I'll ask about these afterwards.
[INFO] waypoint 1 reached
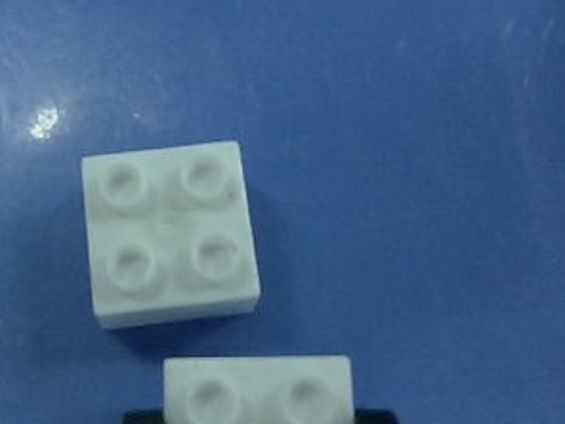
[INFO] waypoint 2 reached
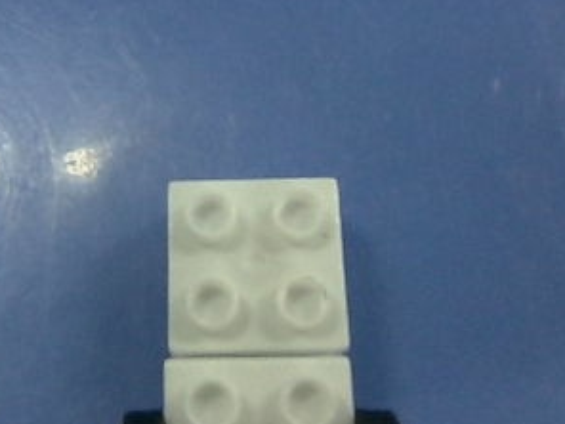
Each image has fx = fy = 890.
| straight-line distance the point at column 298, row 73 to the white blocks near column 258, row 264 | 0.05 metres |
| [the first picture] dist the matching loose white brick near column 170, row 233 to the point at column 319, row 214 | 0.04 metres |
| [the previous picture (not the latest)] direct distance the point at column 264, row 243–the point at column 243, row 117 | 0.03 metres |
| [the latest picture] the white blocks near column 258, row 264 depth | 0.16 metres |
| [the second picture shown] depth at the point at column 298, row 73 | 0.20 metres |
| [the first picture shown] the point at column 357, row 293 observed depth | 0.19 metres |
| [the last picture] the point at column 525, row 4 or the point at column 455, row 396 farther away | the point at column 525, row 4 |
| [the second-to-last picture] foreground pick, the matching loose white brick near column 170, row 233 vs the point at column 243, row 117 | the matching loose white brick near column 170, row 233 |
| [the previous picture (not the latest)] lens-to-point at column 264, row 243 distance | 0.19 metres |
